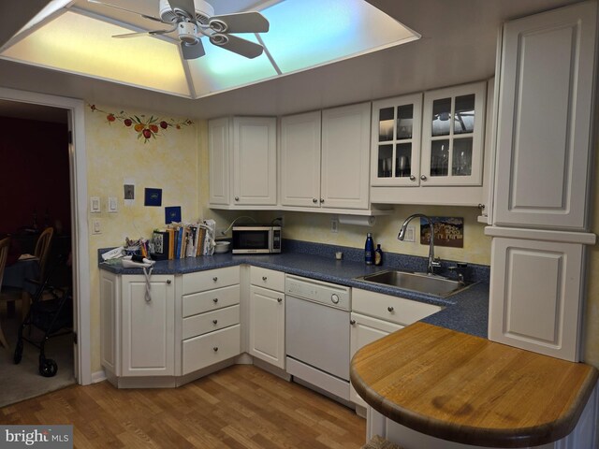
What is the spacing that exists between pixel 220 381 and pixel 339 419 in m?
0.99

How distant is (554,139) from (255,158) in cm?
237

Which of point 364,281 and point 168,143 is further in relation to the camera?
point 168,143

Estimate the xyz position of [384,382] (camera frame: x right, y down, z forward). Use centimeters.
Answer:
(26, 48, 117)

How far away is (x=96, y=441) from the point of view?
2.25 meters

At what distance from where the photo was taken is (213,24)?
5.18 feet

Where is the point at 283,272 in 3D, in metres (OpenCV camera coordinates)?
(-0.12, 0.36, 2.89)

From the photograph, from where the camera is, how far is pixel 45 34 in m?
2.07

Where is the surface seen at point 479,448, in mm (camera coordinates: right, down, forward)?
(528, 657, 1138)

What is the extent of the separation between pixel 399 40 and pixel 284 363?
229 cm

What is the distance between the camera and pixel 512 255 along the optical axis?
4.76ft

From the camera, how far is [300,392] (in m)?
2.81

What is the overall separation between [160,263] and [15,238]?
2.91 metres

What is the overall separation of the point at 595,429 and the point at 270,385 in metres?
2.05

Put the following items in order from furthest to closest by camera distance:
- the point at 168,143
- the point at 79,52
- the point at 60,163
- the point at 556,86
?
the point at 60,163 > the point at 168,143 > the point at 79,52 > the point at 556,86

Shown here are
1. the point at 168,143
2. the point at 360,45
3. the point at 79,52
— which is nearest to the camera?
the point at 360,45

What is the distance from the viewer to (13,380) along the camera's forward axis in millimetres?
2889

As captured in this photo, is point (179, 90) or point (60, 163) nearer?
point (179, 90)

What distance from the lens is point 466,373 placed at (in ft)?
4.09

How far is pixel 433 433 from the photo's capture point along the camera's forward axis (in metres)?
0.99

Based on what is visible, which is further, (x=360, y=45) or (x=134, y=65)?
(x=134, y=65)

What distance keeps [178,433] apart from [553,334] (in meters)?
2.08

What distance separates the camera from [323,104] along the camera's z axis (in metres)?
2.85
